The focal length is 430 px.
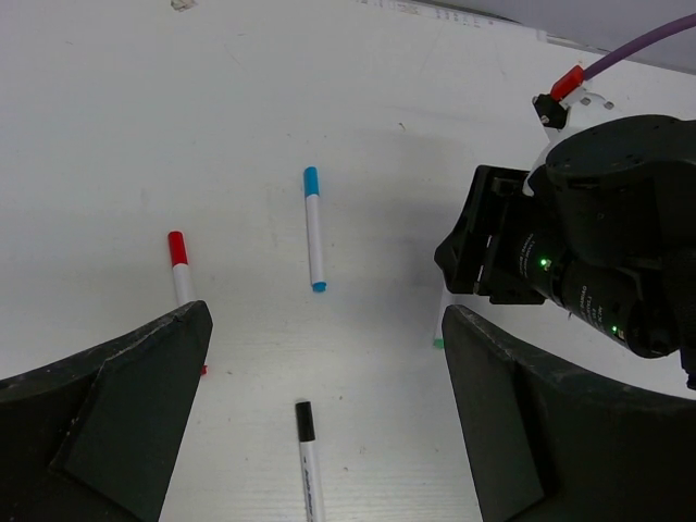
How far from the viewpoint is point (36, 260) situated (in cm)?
33.7

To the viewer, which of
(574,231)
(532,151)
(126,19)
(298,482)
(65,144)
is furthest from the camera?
(532,151)

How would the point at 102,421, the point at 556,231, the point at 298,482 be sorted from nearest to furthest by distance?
1. the point at 102,421
2. the point at 556,231
3. the point at 298,482

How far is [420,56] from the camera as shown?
50.5 cm

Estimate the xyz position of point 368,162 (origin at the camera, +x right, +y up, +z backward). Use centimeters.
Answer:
(2.9, 10.6, -44.0)

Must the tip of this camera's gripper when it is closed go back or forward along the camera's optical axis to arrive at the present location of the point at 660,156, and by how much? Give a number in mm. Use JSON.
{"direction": "forward", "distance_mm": 23}

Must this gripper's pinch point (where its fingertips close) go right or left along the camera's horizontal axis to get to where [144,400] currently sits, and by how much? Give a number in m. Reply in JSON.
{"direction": "left", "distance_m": 0.042}

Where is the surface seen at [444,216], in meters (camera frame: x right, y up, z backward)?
(0.108, 0.050, -0.441)

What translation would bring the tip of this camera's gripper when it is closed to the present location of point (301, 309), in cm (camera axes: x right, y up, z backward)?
(-2.8, -2.2, -22.6)

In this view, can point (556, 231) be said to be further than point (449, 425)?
No

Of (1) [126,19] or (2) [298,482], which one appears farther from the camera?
(1) [126,19]

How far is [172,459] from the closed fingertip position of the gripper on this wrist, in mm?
64

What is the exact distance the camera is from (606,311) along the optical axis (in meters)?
0.22

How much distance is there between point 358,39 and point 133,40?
0.24 metres

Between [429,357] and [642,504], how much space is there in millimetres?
340

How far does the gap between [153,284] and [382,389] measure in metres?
0.21

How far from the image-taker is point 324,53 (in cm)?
47.2

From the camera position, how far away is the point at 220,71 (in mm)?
432

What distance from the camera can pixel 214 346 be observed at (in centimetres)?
34.9

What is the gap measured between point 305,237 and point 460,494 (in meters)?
0.26

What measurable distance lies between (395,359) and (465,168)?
0.23 m

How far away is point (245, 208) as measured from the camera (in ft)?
1.29

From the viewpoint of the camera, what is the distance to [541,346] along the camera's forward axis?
0.42m

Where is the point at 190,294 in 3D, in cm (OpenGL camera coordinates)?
(-12.3, -2.4, -35.3)

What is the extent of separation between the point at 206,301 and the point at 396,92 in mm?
309

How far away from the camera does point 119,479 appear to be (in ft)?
0.30

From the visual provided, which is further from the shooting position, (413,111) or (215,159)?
(413,111)
